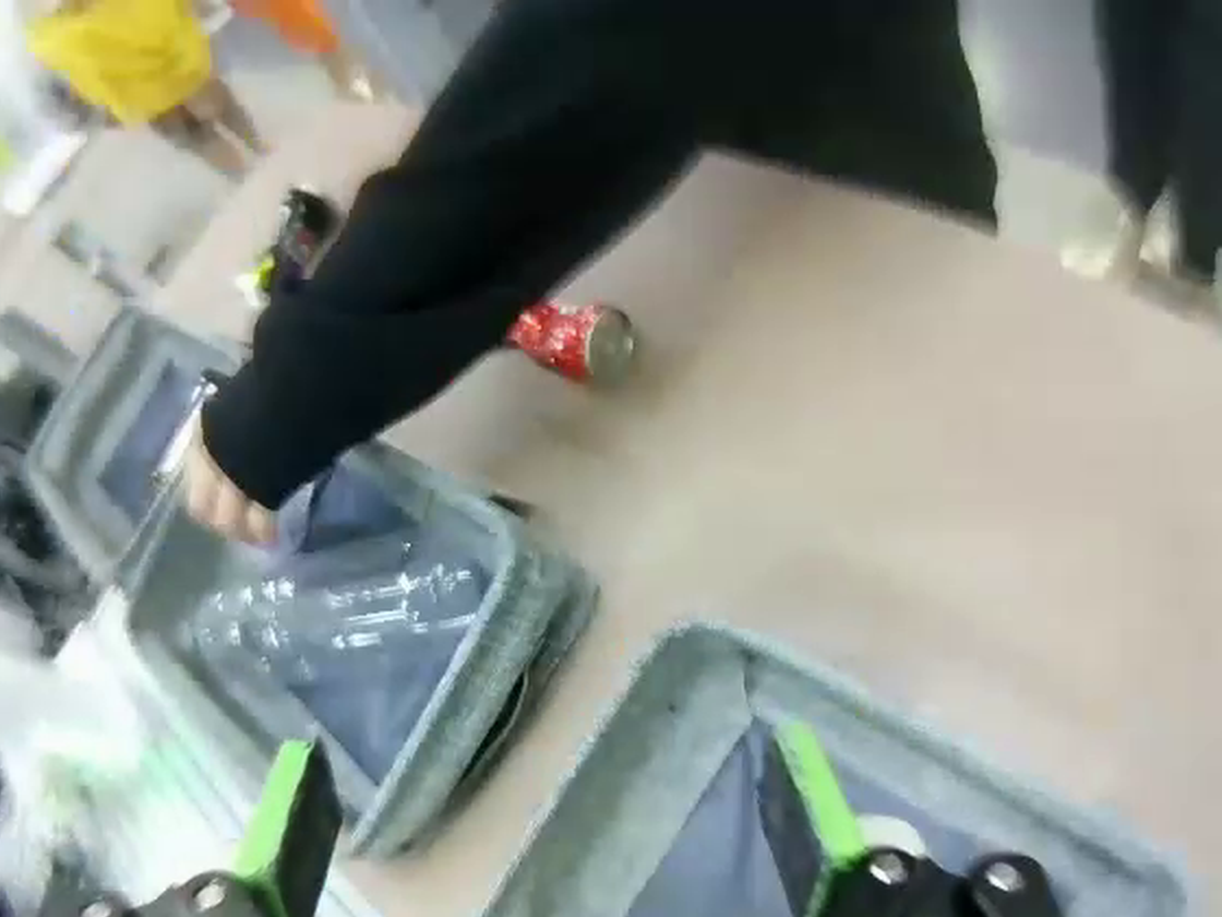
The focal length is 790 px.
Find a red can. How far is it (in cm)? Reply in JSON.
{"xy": [574, 343], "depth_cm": 50.3}
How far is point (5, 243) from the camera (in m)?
1.863
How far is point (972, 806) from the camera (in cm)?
32.8
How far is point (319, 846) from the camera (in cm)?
13.7
